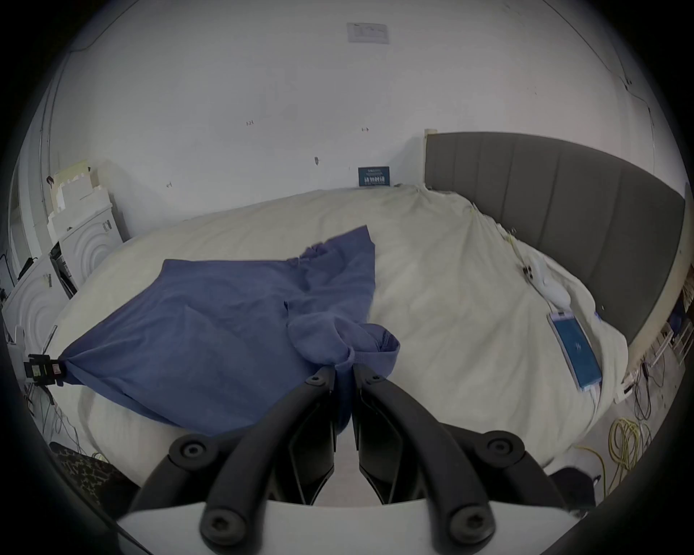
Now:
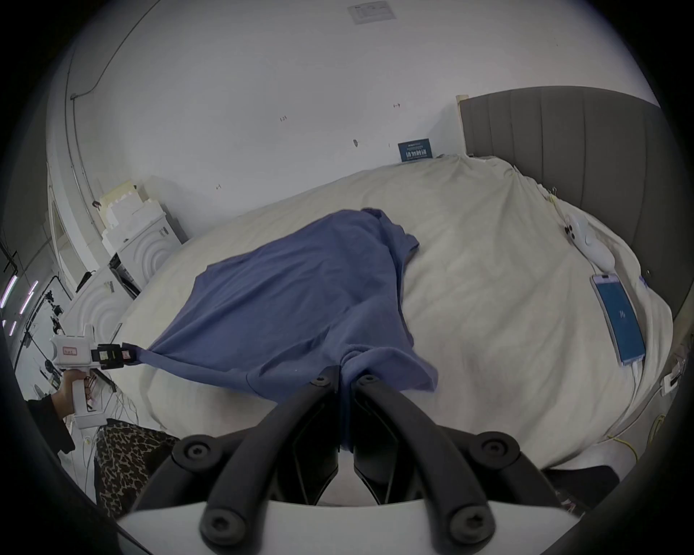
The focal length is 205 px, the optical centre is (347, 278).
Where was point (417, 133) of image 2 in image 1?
[379, 159]
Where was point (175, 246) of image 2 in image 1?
[116, 244]
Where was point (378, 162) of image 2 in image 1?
[335, 183]
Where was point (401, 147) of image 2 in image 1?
[361, 172]
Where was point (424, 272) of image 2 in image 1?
[387, 307]
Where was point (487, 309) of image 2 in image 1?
[453, 347]
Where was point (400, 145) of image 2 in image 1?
[360, 170]
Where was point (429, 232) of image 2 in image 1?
[391, 264]
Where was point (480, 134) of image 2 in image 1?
[443, 169]
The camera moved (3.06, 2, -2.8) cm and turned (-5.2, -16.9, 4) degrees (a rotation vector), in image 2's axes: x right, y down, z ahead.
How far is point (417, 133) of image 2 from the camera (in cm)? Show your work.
In image 1: (379, 159)
Lens distortion: too large to triangulate
Depth ≈ 89.4 cm
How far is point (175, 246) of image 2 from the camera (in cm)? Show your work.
In image 1: (116, 244)
Lens distortion: too large to triangulate
Depth ≈ 130.7 cm
